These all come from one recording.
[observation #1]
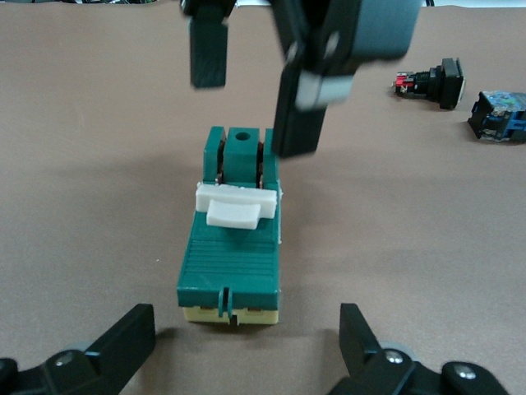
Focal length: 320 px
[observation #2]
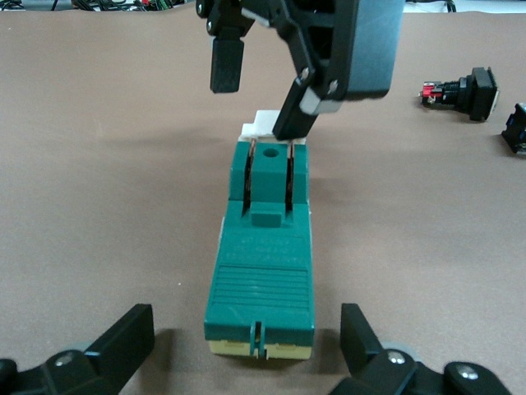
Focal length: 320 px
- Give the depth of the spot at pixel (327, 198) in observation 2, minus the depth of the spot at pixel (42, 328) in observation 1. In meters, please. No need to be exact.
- 0.07 m
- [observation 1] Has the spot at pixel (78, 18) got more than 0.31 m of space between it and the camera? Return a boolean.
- True
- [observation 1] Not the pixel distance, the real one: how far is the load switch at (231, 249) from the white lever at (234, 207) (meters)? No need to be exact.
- 0.02 m
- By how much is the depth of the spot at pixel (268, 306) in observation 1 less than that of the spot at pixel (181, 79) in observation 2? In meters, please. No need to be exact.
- 0.23 m
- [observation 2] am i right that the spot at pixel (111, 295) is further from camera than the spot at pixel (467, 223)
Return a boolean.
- False
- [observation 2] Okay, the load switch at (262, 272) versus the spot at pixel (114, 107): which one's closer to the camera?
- The load switch at (262, 272)
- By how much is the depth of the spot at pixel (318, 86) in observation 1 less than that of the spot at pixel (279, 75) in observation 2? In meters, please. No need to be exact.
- 0.25 m
